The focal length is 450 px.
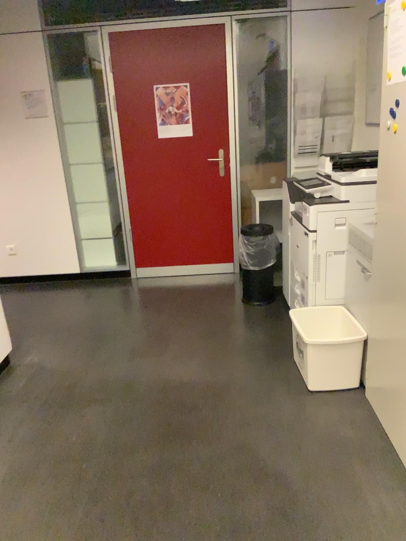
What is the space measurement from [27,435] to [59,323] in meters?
1.30

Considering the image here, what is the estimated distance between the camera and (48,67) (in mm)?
3770

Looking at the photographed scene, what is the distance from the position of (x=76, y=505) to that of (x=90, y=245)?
2.87 meters

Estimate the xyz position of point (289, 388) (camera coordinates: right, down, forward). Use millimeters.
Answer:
(469, 665, 2420)

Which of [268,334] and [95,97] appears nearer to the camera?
[268,334]

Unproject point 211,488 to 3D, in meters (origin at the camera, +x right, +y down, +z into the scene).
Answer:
(0.04, 0.89, 1.80)

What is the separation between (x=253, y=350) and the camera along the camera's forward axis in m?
2.84

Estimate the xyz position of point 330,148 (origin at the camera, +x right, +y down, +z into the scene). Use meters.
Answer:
(1.08, -0.98, 3.81)

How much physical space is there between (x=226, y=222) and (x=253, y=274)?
77 centimetres

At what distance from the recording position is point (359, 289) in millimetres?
2352

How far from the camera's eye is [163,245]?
4.23 metres

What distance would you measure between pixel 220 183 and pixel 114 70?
1.29 meters

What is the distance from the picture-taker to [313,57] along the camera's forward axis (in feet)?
12.1

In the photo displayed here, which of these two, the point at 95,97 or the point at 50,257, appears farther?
the point at 50,257

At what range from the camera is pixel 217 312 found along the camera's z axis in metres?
3.43

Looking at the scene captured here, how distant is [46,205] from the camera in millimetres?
4109

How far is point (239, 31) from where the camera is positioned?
3674 mm

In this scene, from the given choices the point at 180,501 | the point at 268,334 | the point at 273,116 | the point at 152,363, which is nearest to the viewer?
the point at 180,501

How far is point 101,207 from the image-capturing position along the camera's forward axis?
4.24 m

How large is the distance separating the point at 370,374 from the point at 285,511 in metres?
0.84

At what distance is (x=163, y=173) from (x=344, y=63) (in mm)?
1751

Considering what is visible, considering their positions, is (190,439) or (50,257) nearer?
(190,439)

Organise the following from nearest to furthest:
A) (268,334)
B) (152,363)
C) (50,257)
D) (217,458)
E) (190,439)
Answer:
1. (217,458)
2. (190,439)
3. (152,363)
4. (268,334)
5. (50,257)
